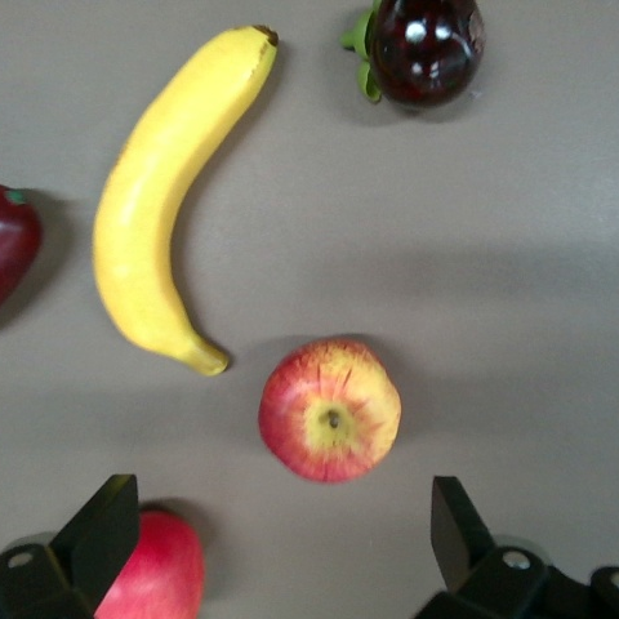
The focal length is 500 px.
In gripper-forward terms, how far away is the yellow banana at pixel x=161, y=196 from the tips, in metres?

0.107 m

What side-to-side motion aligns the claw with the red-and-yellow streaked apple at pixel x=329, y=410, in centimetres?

right by 1.7 cm

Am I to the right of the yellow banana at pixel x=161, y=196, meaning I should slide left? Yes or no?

yes

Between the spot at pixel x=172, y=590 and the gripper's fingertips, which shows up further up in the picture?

the gripper's fingertips

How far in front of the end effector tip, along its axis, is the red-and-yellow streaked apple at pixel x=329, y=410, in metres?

0.082 m

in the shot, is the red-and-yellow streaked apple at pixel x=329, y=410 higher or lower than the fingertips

higher

